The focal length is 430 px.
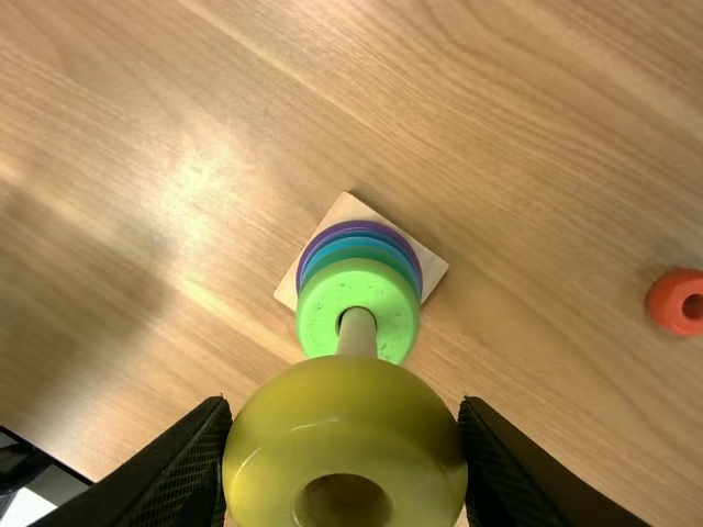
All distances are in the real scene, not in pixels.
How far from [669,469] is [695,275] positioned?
150 millimetres

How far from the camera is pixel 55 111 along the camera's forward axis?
28.7cm

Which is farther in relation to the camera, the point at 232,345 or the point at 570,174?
the point at 232,345

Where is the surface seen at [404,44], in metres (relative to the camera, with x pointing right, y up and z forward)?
(0.038, 0.140, 0.268)

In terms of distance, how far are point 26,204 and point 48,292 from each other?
2.54 inches

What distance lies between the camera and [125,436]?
0.326 m

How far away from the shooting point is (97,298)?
1.010 feet

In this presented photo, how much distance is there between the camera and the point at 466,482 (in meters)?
0.081

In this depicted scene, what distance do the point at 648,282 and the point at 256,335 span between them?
0.896ft

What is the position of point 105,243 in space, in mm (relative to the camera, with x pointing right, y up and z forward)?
(-169, 16, 301)

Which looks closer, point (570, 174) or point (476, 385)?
point (570, 174)

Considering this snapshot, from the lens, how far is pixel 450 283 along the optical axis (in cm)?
29.3

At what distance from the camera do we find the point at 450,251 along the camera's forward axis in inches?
11.40

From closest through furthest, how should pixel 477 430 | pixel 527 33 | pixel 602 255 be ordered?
1. pixel 477 430
2. pixel 527 33
3. pixel 602 255

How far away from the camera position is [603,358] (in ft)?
0.974

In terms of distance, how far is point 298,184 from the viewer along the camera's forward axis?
28.7 centimetres

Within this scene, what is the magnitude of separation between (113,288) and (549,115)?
0.321 metres

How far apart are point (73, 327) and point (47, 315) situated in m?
0.021

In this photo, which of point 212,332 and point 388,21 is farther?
point 212,332

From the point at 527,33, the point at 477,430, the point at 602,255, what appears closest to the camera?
the point at 477,430

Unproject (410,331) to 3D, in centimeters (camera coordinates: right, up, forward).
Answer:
(2.7, -2.7, 17.9)

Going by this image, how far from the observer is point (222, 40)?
0.274m

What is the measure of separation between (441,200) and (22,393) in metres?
0.345
